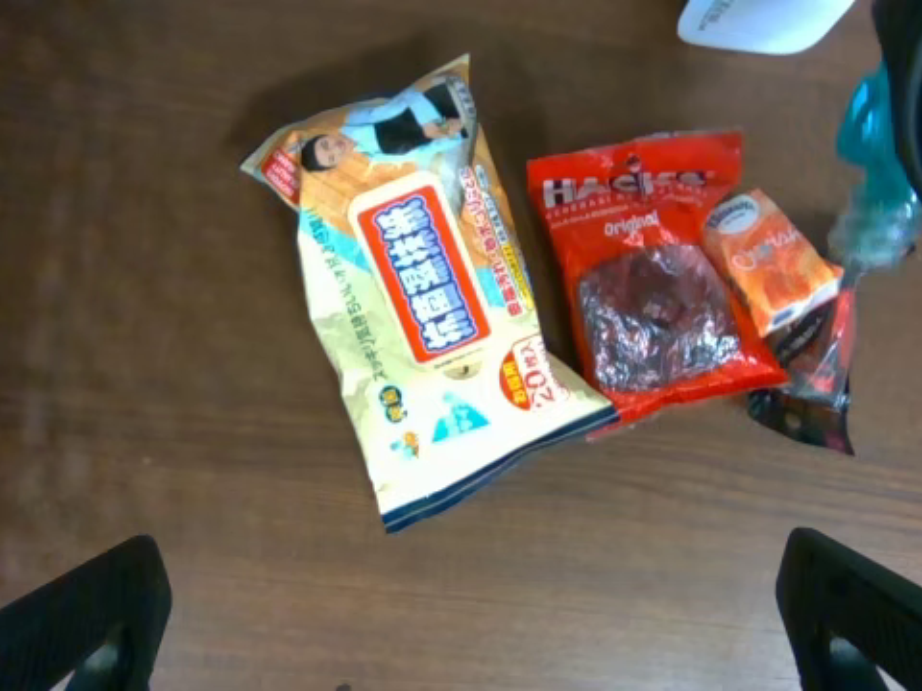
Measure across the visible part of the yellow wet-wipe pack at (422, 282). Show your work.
Actual size ≈ 20.2 cm
Opposite edges: (350, 107), (500, 470)
Size in the image = √((500 − 350)² + (470 − 107)²) = 393 px
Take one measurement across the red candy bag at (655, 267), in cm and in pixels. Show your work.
Actual size ≈ 14.1 cm
Opposite edges: (631, 143), (681, 401)
Size in the image = √((681 − 631)² + (401 − 143)²) = 263 px
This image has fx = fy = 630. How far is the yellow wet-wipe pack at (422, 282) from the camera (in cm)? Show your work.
Depth = focal length × actual size / size in the image = 630 × 20.2 / 393 = 32.4 cm
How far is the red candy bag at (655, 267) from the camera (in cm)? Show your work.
Depth = focal length × actual size / size in the image = 630 × 14.1 / 263 = 33.8 cm
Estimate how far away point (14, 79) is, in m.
0.344
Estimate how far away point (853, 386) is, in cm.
37.9
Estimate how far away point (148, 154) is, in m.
0.348
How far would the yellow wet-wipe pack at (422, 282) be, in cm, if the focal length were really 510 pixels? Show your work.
Depth = focal length × actual size / size in the image = 510 × 20.2 / 393 = 26.2 cm
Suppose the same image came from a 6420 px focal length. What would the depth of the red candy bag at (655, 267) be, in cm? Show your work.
Depth = focal length × actual size / size in the image = 6420 × 14.1 / 263 = 344.2 cm
